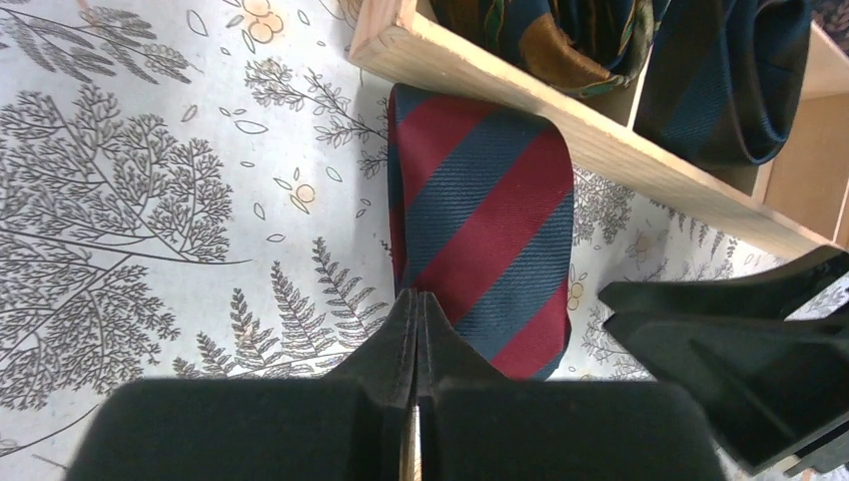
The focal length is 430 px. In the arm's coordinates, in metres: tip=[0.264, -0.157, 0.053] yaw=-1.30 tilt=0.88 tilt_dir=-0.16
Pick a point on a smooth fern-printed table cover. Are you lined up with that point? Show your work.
Smooth fern-printed table cover: pixel (195, 263)
Going straight down, the gripper lands at: (372, 277)
Gap right in the image ~ -0.070 m
Gap up in the image ~ 0.011 m
Image right, in the arm's axes = (cos(yaw), sin(yaw)) = (cos(-1.30), sin(-1.30)) = (0.267, -0.964)
Image up, in the arm's axes = (-sin(yaw), cos(yaw)) = (0.964, 0.267)
Move = gap right * image right + gap up * image up = -0.070 * (0.267, -0.964) + 0.011 * (0.964, 0.267) = (-0.008, 0.070) m
New position = tip + move = (0.264, -0.157) + (-0.008, 0.070) = (0.256, -0.087) m
Distance to move = sqrt((-0.008)**2 + 0.070**2) = 0.070 m
Lined up (within 0.02 m)? 0.070 >= 0.02, so no
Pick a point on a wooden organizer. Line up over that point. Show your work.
Wooden organizer: pixel (435, 59)
Going straight down, the gripper lands at: (372, 277)
Gap right in the image ~ 0.009 m
Gap up in the image ~ 0.084 m
Image right, in the arm's axes = (cos(yaw), sin(yaw)) = (cos(-1.30), sin(-1.30)) = (0.267, -0.964)
Image up, in the arm's axes = (-sin(yaw), cos(yaw)) = (0.964, 0.267)
Move = gap right * image right + gap up * image up = 0.009 * (0.267, -0.964) + 0.084 * (0.964, 0.267) = (0.083, 0.014) m
New position = tip + move = (0.264, -0.157) + (0.083, 0.014) = (0.347, -0.143) m
Distance to move = sqrt(0.083**2 + 0.014**2) = 0.084 m
Lined up already (within 0.02 m)? 0.084 >= 0.02, so no
